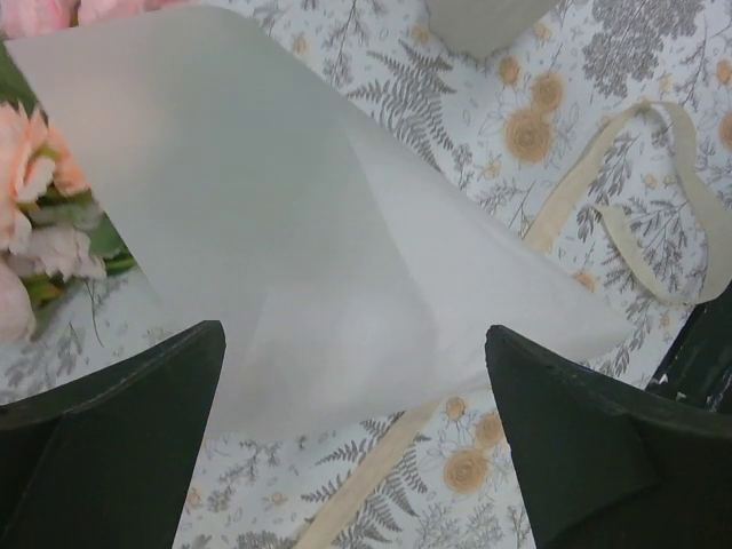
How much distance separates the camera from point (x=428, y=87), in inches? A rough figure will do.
14 inches
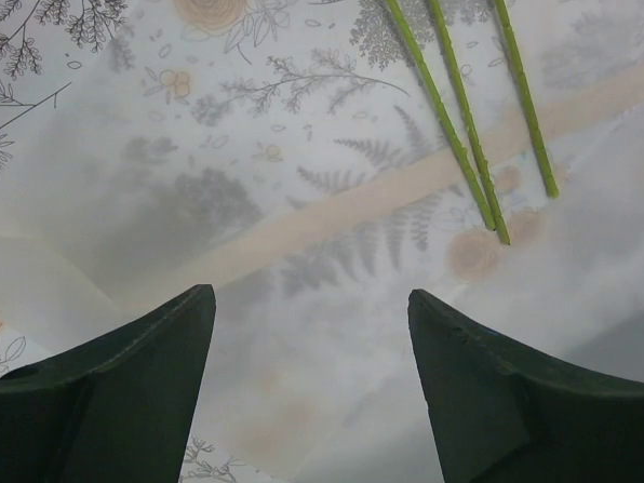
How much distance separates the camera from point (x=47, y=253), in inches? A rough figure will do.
10 inches
